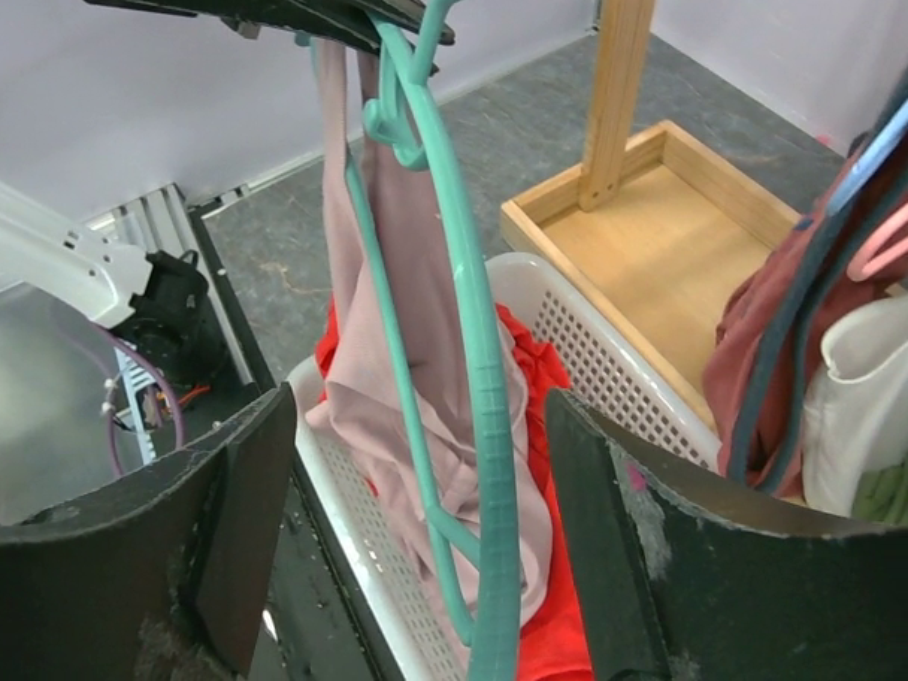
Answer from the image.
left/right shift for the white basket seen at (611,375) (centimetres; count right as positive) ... 15.6
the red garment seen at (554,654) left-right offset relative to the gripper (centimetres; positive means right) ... 9.0
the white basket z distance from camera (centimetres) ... 48.4
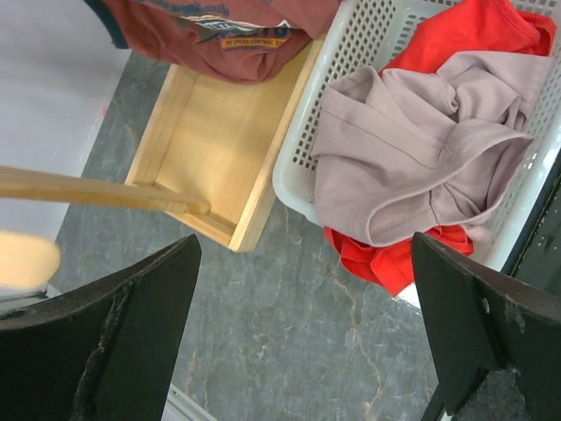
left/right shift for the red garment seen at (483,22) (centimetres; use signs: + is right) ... 20.2
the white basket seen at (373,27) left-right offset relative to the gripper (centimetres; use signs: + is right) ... 8.7
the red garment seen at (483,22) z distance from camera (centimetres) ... 41.9
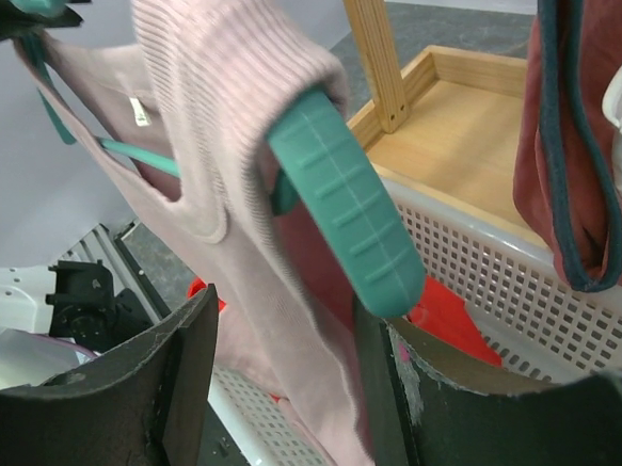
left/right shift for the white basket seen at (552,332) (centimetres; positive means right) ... 21.8
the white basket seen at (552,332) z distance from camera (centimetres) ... 33.9
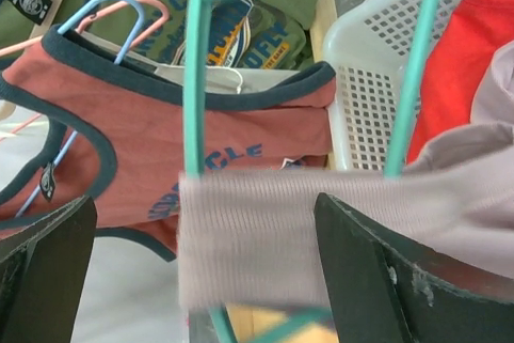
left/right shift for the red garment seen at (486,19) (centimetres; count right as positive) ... 26.3
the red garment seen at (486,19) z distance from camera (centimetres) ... 38.9
